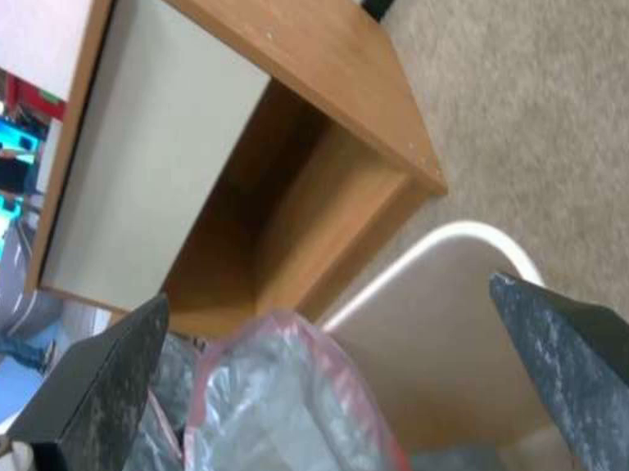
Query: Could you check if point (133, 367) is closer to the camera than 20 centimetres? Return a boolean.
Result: true
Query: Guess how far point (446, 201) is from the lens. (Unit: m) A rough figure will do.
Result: 0.57 metres
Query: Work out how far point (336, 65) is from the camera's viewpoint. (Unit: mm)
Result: 509 millimetres
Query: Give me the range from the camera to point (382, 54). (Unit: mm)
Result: 667 millimetres
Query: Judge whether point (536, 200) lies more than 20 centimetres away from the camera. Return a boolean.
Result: true
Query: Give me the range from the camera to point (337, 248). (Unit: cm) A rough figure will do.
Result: 63 centimetres
